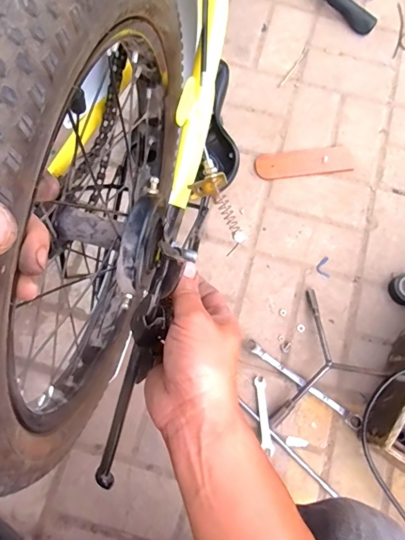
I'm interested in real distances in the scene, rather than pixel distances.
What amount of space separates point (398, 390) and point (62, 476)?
53.5 centimetres

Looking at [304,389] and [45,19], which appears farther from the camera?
[304,389]

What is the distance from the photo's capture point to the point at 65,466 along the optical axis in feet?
2.042

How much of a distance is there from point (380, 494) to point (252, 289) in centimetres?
37.6

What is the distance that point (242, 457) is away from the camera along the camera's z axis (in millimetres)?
241

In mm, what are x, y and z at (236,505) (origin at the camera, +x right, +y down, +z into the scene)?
(20, 138, 233)

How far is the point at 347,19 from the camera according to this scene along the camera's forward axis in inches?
34.36

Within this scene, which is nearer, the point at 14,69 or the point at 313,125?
the point at 14,69

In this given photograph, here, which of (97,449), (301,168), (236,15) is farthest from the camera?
(236,15)

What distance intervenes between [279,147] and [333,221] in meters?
0.183

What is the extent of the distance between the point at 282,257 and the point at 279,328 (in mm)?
131

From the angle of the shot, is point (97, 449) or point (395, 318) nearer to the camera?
point (97, 449)

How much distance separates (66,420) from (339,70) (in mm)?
854

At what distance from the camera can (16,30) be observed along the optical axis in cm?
15.0

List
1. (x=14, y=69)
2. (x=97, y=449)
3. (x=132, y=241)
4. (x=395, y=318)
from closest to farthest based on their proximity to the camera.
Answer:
(x=14, y=69), (x=132, y=241), (x=97, y=449), (x=395, y=318)

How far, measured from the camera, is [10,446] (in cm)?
21.4

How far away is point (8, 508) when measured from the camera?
60.5 cm

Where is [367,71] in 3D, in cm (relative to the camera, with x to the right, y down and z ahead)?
(35.1, -42.4, 84.9)

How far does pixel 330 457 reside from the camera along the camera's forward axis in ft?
2.091

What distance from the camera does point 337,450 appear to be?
2.094 ft

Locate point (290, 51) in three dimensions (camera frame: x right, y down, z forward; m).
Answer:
(0.188, -0.468, 0.854)

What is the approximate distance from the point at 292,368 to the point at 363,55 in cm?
68.4

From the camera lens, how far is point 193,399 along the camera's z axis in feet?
0.832
